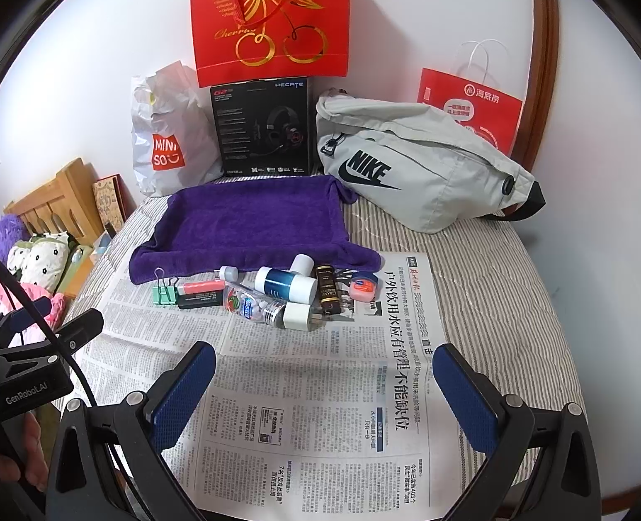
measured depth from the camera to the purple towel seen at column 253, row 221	0.445 m
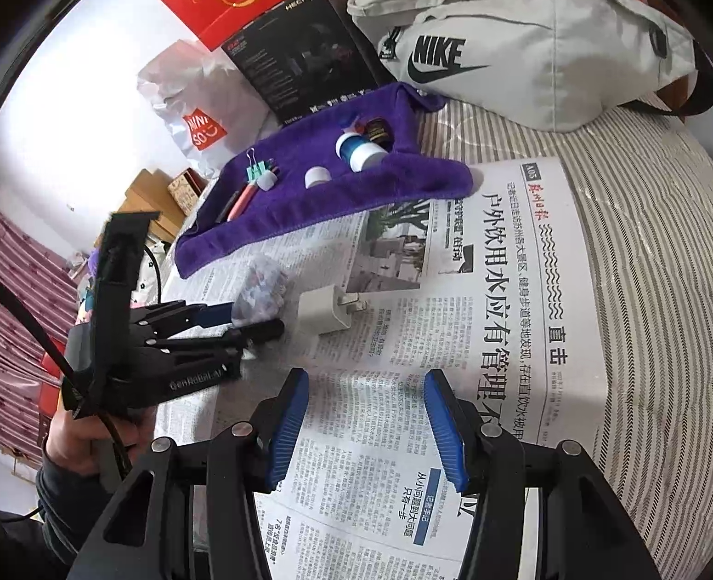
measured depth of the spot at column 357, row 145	0.247 m
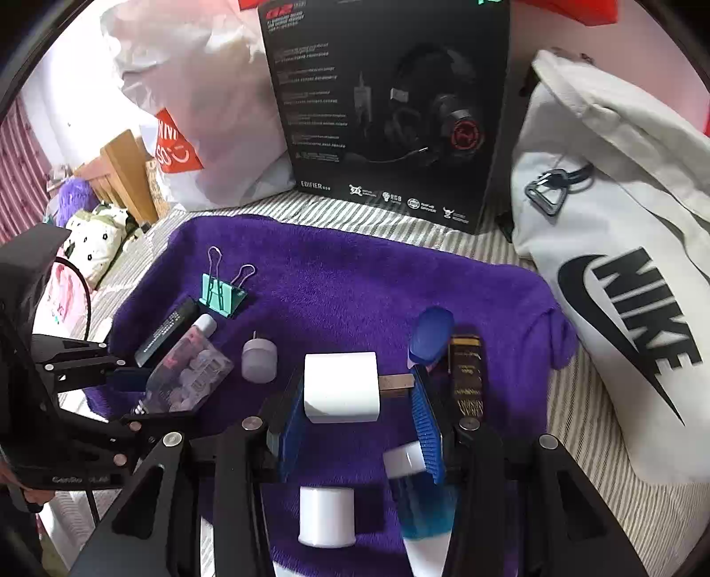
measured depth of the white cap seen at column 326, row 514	0.100 m
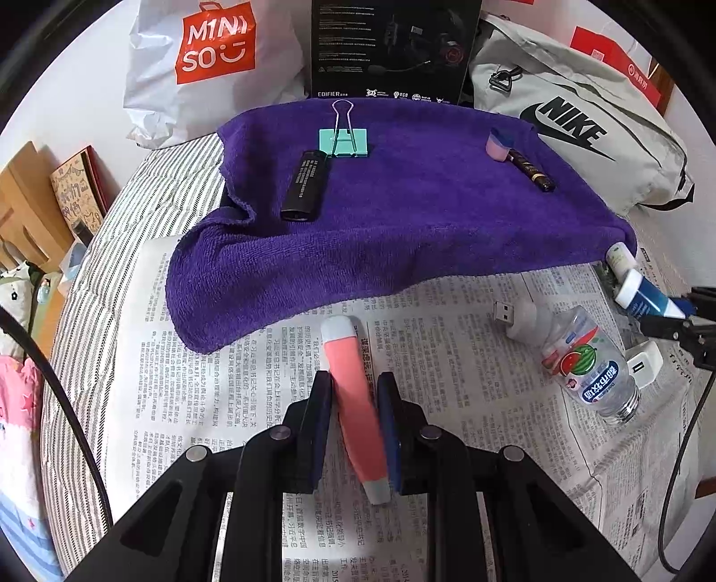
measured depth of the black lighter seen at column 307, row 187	0.171 m
